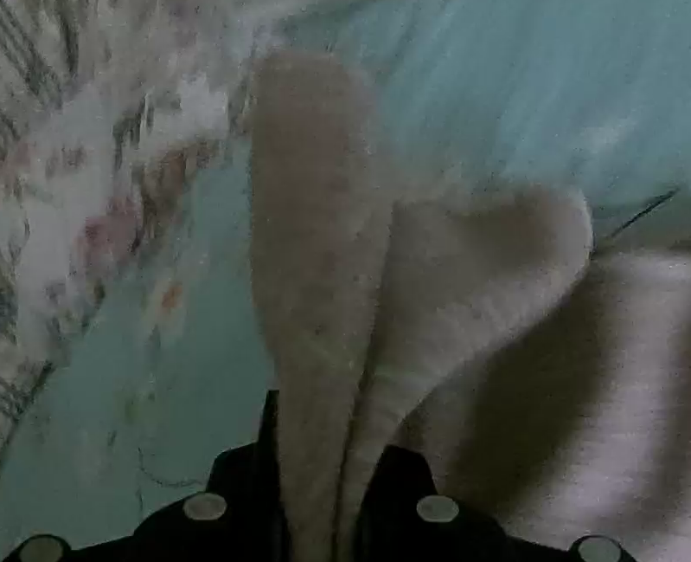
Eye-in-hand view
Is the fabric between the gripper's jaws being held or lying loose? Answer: held in the jaws
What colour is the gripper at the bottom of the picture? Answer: The gripper is black.
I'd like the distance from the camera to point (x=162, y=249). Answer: Roughly 47.1 cm
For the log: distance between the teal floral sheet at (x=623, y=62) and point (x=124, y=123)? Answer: Roughly 46.8 cm
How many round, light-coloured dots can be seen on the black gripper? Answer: There are four round dots on the gripper.
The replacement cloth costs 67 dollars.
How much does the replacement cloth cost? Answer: The replacement cloth costs 67 dollars.
